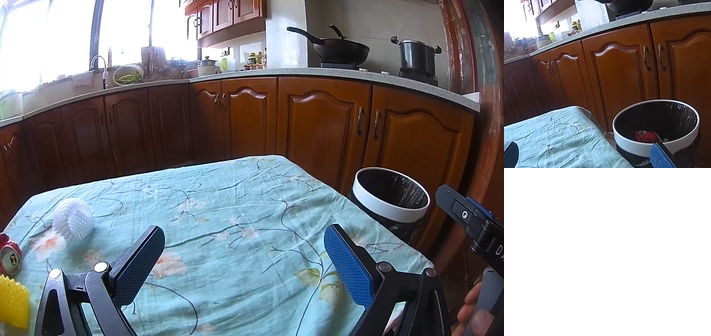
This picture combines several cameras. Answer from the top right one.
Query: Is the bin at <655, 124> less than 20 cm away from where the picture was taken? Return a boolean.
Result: false
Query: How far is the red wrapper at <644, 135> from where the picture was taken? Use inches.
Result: Approximately 13.8 in.
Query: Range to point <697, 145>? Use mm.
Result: Around 268 mm.
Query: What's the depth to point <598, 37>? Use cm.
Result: It's roughly 81.6 cm from the lens.
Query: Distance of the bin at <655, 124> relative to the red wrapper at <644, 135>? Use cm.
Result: Straight line: 8.3 cm.
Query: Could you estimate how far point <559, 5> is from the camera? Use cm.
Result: Estimated at 154.0 cm.
